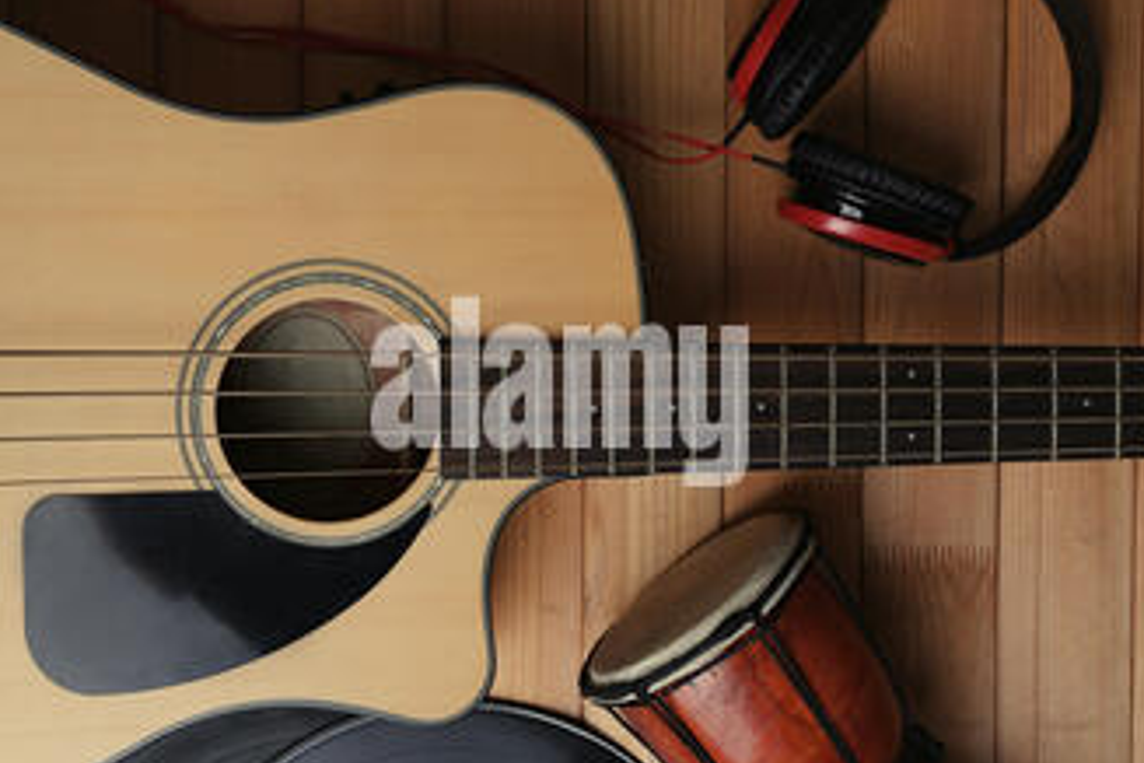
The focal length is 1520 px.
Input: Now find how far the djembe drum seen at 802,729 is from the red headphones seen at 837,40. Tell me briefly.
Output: About 34.6 centimeters apart.
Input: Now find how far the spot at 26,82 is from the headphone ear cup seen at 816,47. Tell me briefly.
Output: About 37.9 centimeters apart.
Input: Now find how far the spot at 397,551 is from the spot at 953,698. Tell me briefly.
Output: About 34.9 centimeters apart.
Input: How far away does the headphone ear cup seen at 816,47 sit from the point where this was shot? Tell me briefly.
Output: Its depth is about 76.1 centimeters.
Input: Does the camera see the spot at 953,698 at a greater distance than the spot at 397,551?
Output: yep
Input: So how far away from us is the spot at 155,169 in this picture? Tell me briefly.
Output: About 69.2 centimeters from the camera.
